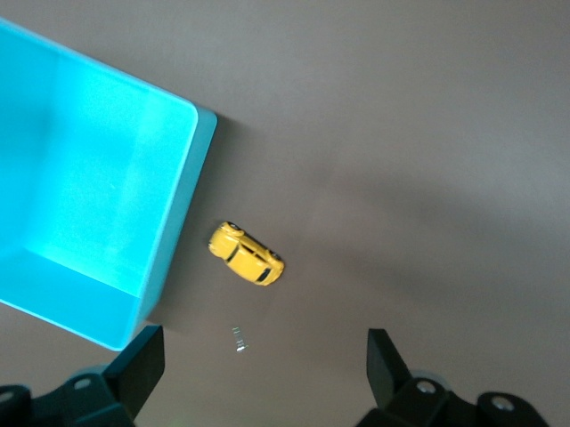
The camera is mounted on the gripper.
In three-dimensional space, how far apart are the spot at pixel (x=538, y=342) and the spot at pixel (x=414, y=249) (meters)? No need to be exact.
roughly 0.20m
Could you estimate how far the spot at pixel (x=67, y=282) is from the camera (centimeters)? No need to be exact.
roughly 45cm
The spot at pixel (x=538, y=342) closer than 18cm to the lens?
no
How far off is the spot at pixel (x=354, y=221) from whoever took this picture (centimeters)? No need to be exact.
roughly 40cm
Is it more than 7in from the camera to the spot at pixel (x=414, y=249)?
yes
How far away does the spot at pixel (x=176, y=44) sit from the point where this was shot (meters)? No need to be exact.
roughly 0.37m
